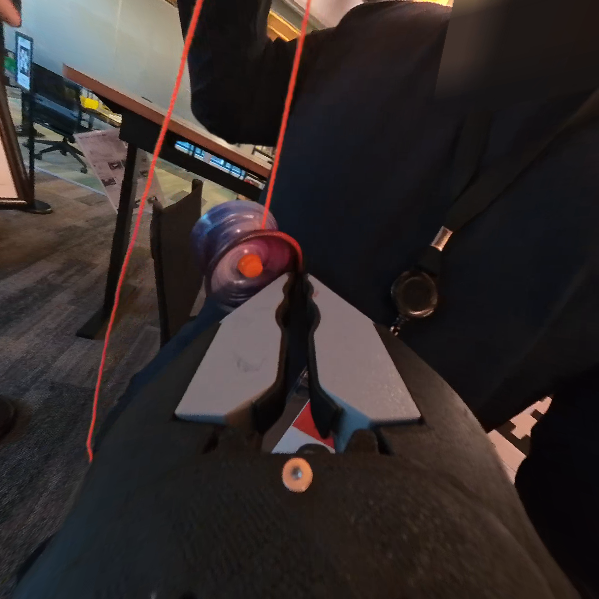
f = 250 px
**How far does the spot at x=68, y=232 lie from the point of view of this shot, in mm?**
1993 millimetres

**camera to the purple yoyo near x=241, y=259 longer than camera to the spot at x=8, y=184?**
no

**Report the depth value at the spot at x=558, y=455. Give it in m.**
0.22 metres

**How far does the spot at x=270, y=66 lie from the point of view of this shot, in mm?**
293 millimetres

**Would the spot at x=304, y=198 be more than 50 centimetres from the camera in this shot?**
no

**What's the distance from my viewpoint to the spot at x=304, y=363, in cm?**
22 centimetres

